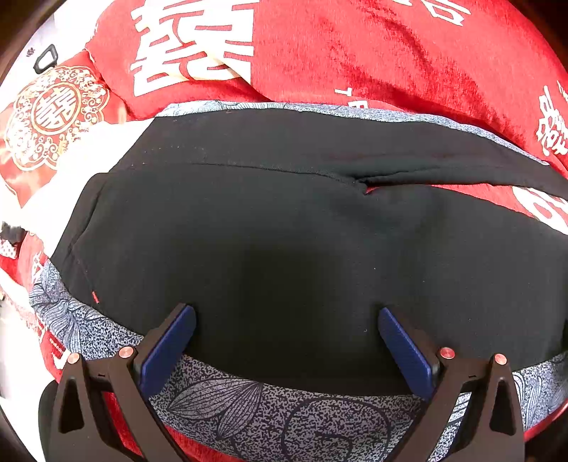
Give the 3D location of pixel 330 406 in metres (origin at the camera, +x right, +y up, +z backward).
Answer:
(0.022, -0.080, -0.083)

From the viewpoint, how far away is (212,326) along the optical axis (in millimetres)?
113

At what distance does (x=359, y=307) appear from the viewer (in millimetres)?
117

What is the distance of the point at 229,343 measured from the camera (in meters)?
0.108

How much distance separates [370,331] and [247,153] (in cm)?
18.6

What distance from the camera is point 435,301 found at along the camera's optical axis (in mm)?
112

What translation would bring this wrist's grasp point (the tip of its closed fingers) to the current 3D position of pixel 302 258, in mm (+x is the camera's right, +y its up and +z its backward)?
(11, 24, -5)

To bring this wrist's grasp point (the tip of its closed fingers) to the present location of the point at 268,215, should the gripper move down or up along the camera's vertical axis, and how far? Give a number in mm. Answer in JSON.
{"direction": "up", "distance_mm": 53}

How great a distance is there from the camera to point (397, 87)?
31.0cm

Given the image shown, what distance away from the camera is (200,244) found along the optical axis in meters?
0.142

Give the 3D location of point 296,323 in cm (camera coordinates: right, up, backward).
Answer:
(0.6, -4.5, -11.4)

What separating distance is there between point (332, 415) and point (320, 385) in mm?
19

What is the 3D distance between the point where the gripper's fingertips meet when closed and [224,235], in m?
0.059

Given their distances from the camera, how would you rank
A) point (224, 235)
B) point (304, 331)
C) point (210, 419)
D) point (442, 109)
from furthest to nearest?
point (442, 109), point (224, 235), point (304, 331), point (210, 419)

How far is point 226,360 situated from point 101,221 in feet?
0.601

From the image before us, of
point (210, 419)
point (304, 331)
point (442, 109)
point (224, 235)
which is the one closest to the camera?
point (210, 419)

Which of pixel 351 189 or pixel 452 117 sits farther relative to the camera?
pixel 452 117

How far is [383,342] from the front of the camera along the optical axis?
0.342 feet

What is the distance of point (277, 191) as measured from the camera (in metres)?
0.166

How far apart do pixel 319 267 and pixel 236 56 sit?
45.5 cm

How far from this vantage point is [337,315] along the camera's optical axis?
115mm

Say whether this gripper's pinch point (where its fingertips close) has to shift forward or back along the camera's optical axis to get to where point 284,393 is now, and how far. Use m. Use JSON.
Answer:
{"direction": "back", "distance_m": 0.039}

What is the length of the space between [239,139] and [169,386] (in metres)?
0.234

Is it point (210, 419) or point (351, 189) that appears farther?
point (351, 189)

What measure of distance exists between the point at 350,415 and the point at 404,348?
0.041m

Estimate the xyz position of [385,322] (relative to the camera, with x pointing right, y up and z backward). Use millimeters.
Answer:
(52, -42, -100)
